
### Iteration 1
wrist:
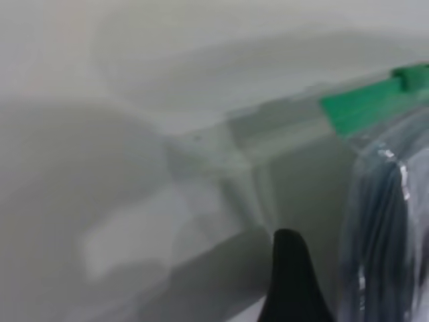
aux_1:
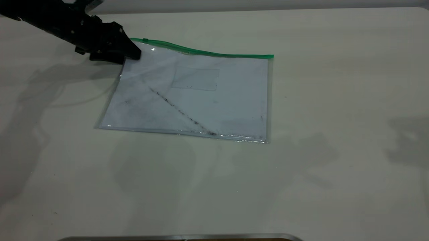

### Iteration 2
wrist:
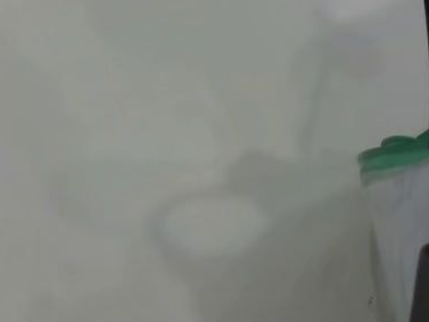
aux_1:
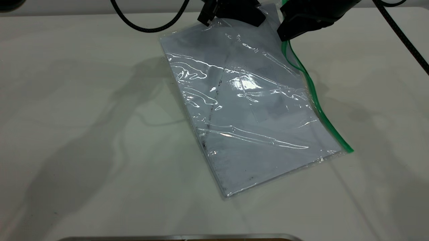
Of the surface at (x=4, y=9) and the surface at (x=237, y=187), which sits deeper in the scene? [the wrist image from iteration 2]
the surface at (x=4, y=9)

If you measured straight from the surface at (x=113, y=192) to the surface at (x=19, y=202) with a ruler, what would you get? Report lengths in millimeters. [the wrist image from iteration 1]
23 millimetres

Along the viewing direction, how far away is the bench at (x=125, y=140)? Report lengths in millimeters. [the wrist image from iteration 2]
384 millimetres

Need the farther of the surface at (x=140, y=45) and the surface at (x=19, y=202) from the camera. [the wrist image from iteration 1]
the surface at (x=140, y=45)

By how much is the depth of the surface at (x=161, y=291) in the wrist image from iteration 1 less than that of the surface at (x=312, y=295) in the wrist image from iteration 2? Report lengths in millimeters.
198 millimetres

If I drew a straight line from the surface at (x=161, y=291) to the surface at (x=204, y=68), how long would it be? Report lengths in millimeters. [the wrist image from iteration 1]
70 millimetres

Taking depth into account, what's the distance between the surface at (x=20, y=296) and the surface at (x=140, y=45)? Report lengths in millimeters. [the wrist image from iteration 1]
74 millimetres

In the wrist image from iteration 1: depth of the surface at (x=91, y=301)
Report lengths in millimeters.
109 millimetres

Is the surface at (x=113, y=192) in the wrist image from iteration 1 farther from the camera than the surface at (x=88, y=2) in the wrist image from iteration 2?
nope

